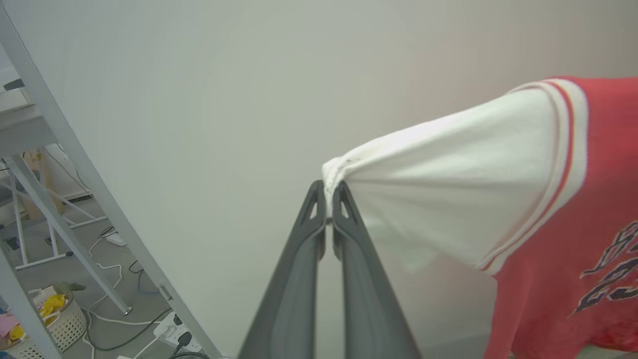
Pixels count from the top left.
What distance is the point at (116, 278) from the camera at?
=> 113.2cm
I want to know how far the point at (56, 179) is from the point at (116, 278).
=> 136.8cm
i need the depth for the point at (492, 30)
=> 22.2cm
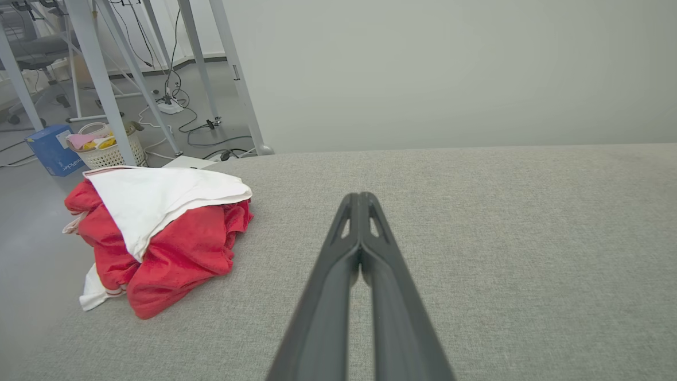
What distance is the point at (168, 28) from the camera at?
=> 251.4cm
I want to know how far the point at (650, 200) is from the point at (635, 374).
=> 22.3cm
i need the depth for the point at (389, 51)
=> 56.2cm
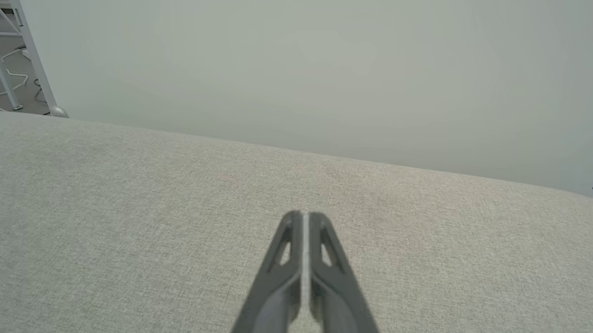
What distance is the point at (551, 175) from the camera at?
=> 60.8cm
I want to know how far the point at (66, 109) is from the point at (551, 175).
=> 103.6cm
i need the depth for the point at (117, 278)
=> 25.6cm
